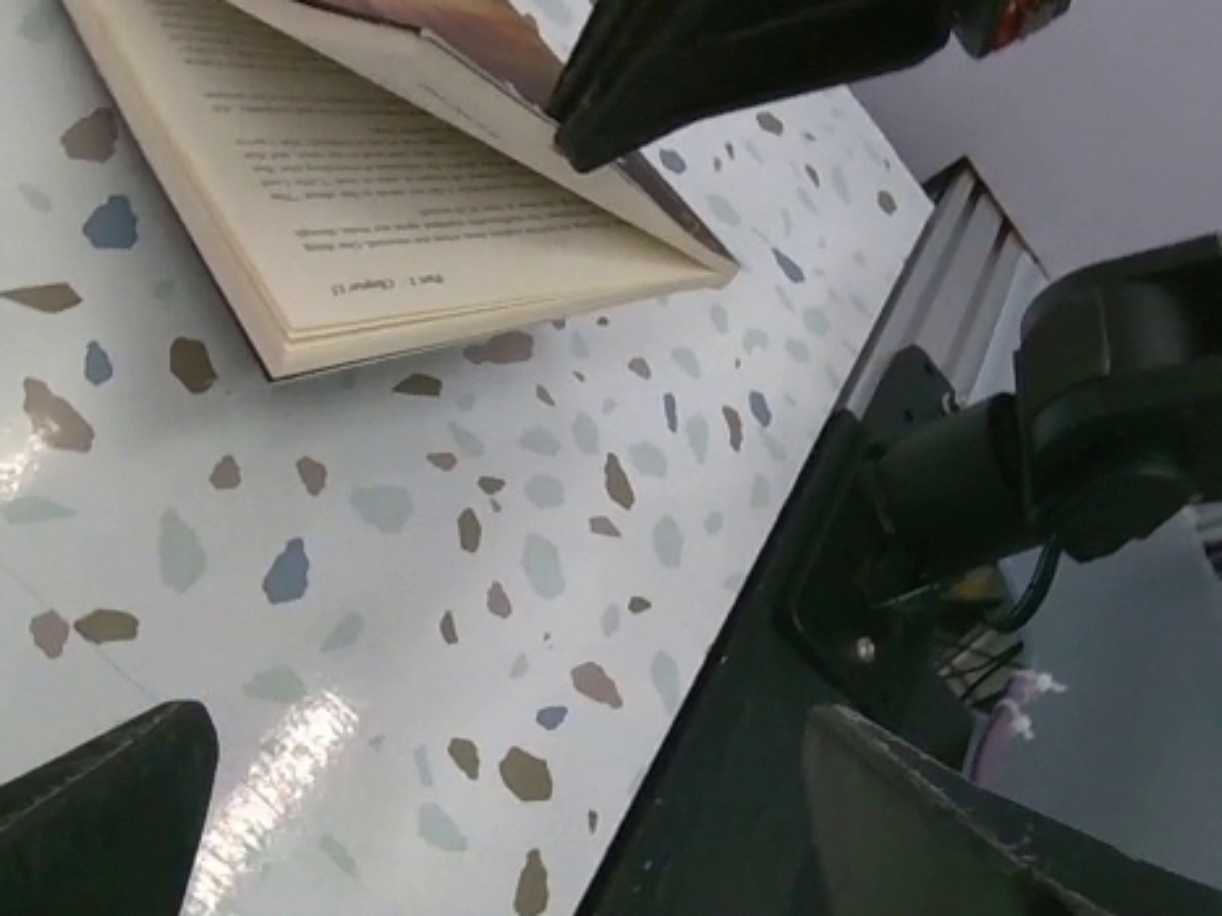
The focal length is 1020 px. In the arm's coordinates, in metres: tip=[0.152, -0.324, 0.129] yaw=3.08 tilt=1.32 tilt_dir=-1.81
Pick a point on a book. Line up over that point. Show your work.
Book: at (328, 92)
Where the gripper would land: (232, 844)
Offset right in the picture ≈ -0.018 m (measured in the arm's xy plane; from this camera angle, the point appears right of the landing spot)
Offset up in the picture ≈ 0.179 m
Picture right, in the arm's axes = (cos(yaw), sin(yaw)) = (cos(3.08), sin(3.08)) = (-0.998, 0.062)
Picture up, in the arm's axes = (-sin(yaw), cos(yaw)) = (-0.062, -0.998)
Move = offset right × picture right + offset up × picture up = -0.018 × (-0.998, 0.062) + 0.179 × (-0.062, -0.998) = (0.007, -0.180) m
Target = tip + move = (0.152, -0.324) + (0.007, -0.180) = (0.159, -0.504) m
Length of the move = √(0.007² + (-0.180)²) = 0.180 m
Lined up before the move (within 0.02 m)? 0.180 ≥ 0.02, so no
